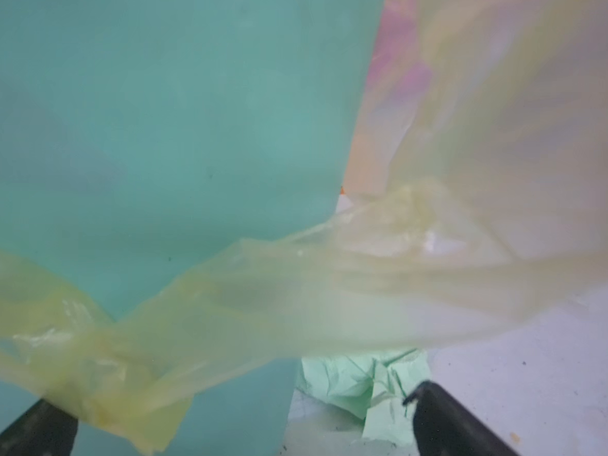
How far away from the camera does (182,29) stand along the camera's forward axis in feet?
0.214

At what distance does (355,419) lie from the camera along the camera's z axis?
259 millimetres

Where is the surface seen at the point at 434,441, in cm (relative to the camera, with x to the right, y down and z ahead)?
(3.2, 5.2, 10.0)

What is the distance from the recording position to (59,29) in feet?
0.198

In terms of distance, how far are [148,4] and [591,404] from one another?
0.373m

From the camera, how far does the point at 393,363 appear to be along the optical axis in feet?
0.889

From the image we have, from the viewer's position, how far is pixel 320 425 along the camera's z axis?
0.251 meters

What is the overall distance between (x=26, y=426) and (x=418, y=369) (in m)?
0.256

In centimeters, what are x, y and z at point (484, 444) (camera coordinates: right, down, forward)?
(3.6, 4.1, 8.1)

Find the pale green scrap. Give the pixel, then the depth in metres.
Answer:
(364, 387), 0.260 metres

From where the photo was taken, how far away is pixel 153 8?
0.062 m

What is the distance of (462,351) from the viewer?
321 mm

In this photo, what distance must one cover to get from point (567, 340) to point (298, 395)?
24.5cm

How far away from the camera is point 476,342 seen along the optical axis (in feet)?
1.088

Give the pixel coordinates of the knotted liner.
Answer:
[97,376]
